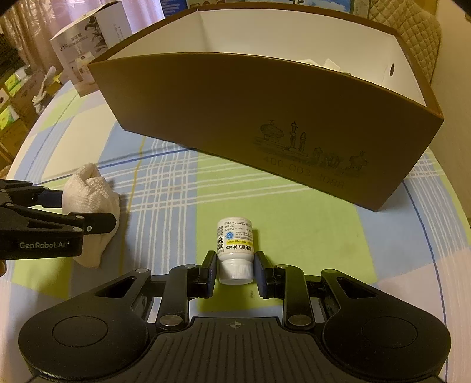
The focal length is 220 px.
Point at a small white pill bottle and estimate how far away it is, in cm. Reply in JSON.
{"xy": [234, 247], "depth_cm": 13.6}
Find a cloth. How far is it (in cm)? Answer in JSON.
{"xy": [87, 192], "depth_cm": 16.6}
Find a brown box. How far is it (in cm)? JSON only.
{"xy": [224, 87], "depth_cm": 14.2}
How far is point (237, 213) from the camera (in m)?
0.195
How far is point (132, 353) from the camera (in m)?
0.041
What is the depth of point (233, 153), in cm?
21.3
